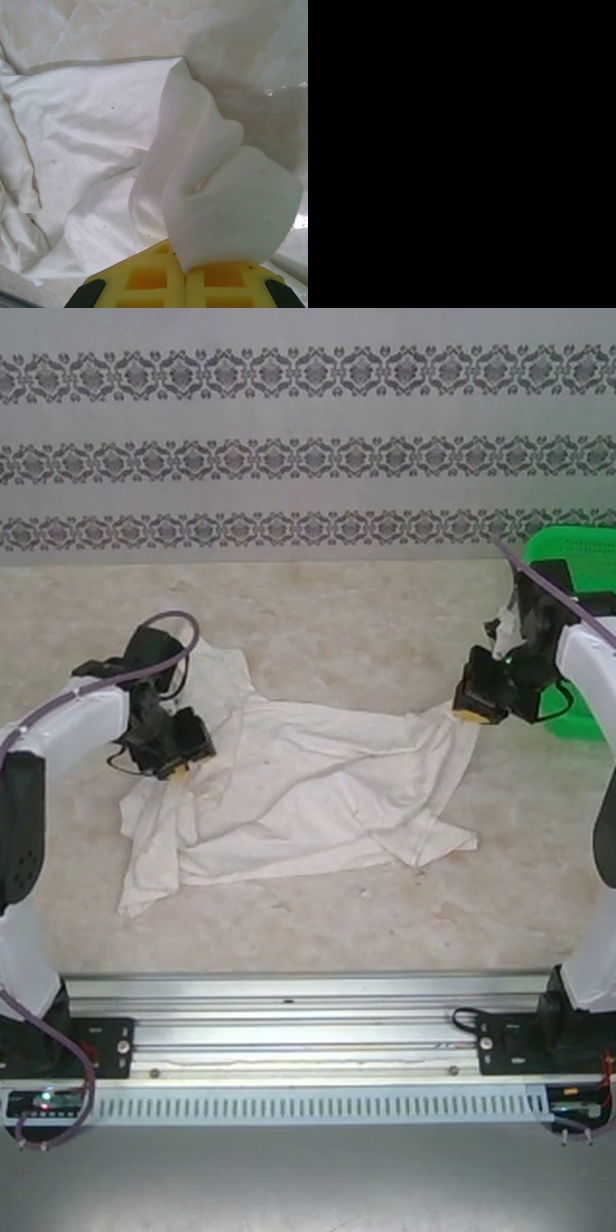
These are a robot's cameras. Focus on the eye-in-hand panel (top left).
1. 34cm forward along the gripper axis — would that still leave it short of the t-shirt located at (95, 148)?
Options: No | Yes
No
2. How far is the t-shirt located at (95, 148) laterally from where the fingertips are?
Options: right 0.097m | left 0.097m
left 0.097m
